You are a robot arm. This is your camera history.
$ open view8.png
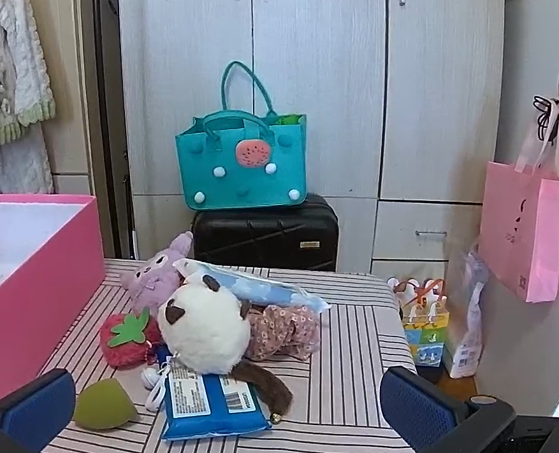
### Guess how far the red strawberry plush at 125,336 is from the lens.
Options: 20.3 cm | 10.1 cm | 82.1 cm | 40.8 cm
40.8 cm

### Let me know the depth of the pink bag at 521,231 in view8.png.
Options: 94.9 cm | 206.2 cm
94.9 cm

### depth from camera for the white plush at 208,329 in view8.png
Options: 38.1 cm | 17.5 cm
38.1 cm

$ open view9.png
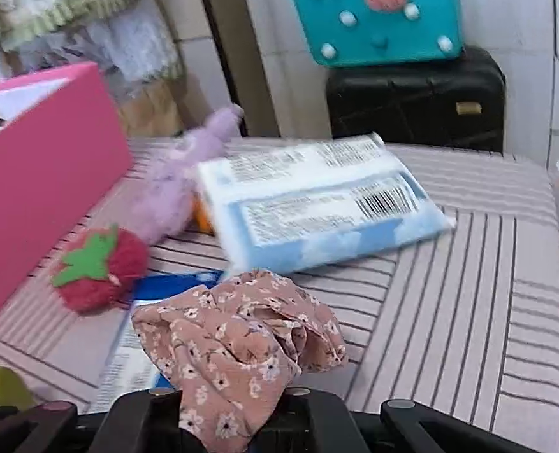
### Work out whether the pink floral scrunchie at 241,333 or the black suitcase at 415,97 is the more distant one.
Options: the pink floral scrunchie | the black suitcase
the black suitcase

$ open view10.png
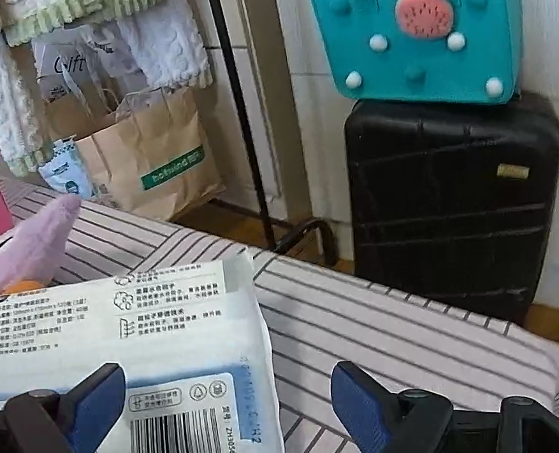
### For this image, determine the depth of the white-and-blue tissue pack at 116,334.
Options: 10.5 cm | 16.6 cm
16.6 cm

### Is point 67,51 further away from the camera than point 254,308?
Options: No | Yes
Yes

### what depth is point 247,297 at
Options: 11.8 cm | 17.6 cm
17.6 cm

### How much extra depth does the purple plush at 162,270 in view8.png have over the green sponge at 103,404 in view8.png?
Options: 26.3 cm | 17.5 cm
17.5 cm

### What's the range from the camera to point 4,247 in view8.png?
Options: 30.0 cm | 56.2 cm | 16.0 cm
56.2 cm

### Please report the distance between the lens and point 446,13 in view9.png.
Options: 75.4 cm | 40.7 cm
75.4 cm

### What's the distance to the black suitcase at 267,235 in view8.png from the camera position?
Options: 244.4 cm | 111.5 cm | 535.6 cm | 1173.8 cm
111.5 cm

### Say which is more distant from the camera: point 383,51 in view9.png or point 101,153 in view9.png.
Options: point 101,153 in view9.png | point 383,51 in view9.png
point 383,51 in view9.png

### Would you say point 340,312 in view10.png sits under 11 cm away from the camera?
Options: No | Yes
No

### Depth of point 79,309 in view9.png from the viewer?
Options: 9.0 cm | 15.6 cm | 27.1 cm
27.1 cm

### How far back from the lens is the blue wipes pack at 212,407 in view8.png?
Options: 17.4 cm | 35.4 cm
35.4 cm

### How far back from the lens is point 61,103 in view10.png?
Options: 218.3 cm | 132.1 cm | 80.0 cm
132.1 cm

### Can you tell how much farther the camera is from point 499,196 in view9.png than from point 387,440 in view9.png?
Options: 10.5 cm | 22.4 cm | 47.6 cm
22.4 cm

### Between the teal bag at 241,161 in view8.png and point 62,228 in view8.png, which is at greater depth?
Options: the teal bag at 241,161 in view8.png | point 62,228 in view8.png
the teal bag at 241,161 in view8.png

